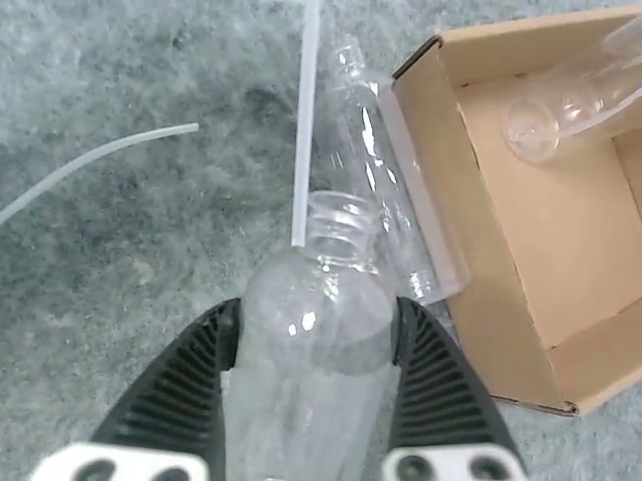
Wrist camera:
Depth of the curved tube near [86, 159] from the viewer?
a) 181.2 centimetres
b) 17.1 centimetres
c) 82.5 centimetres
d) 37.6 centimetres
Answer: b)
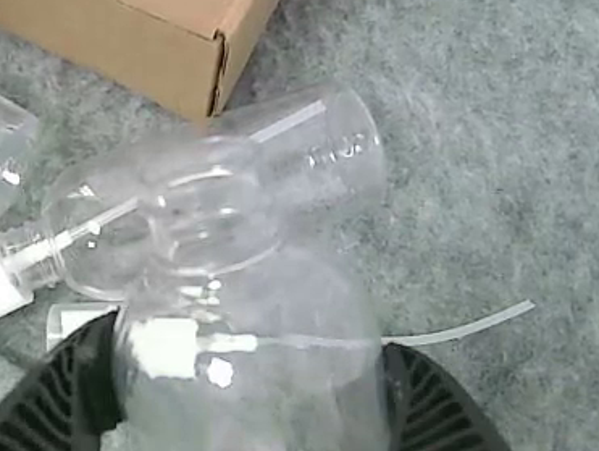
Depth of the capped bottle near [199, 210] from the viewer?
a) 23.4 centimetres
b) 39.0 centimetres
c) 14.1 centimetres
Answer: c)
